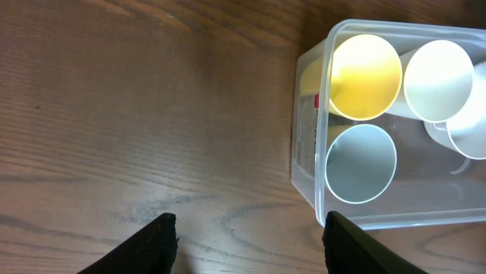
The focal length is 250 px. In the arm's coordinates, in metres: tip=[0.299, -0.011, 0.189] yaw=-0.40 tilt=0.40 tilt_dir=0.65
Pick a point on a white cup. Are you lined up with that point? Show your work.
White cup: at (437, 68)
Going straight down, the gripper lands at: (209, 147)
Gap right in the picture ≈ 0.217 m
Gap up in the picture ≈ 0.087 m
Picture right, in the arm's axes = (cos(yaw), sin(yaw)) = (cos(-0.40), sin(-0.40)) = (0.921, -0.389)
Picture up, in the arm's axes = (-sin(yaw), cos(yaw)) = (0.389, 0.921)
Move = gap right * picture right + gap up * picture up = 0.217 * (0.921, -0.389) + 0.087 * (0.389, 0.921) = (0.234, -0.004) m
Target = tip + move = (0.299, -0.011) + (0.234, -0.004) = (0.533, -0.015) m
Length of the move = sqrt(0.234^2 + (-0.004)^2) = 0.234 m
Lined up (within 0.02 m)? 0.234 >= 0.02, so no
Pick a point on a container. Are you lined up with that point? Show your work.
Container: at (434, 195)
Going straight down, the gripper lands at: (209, 147)
Gap right in the picture ≈ 0.335 m
Gap up in the picture ≈ -0.080 m
Picture right, in the arm's axes = (cos(yaw), sin(yaw)) = (cos(-0.40), sin(-0.40)) = (0.921, -0.389)
Picture up, in the arm's axes = (-sin(yaw), cos(yaw)) = (0.389, 0.921)
Move = gap right * picture right + gap up * picture up = 0.335 * (0.921, -0.389) + (-0.080) * (0.389, 0.921) = (0.277, -0.204) m
Target = tip + move = (0.299, -0.011) + (0.277, -0.204) = (0.576, -0.215) m
Length of the move = sqrt(0.277^2 + (-0.204)^2) = 0.344 m
Lined up (within 0.02 m)? 0.344 >= 0.02, so no
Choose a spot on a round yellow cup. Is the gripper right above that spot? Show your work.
Round yellow cup: at (367, 65)
Going straight down, the gripper lands at: (209, 147)
Gap right in the picture ≈ 0.162 m
Gap up in the picture ≈ 0.092 m
Picture right, in the arm's axes = (cos(yaw), sin(yaw)) = (cos(-0.40), sin(-0.40)) = (0.921, -0.389)
Picture up, in the arm's axes = (-sin(yaw), cos(yaw)) = (0.389, 0.921)
Move = gap right * picture right + gap up * picture up = 0.162 * (0.921, -0.389) + 0.092 * (0.389, 0.921) = (0.185, 0.022) m
Target = tip + move = (0.299, -0.011) + (0.185, 0.022) = (0.484, 0.011) m
Length of the move = sqrt(0.185^2 + 0.022^2) = 0.186 m
Lined up (within 0.02 m)? 0.186 >= 0.02, so no
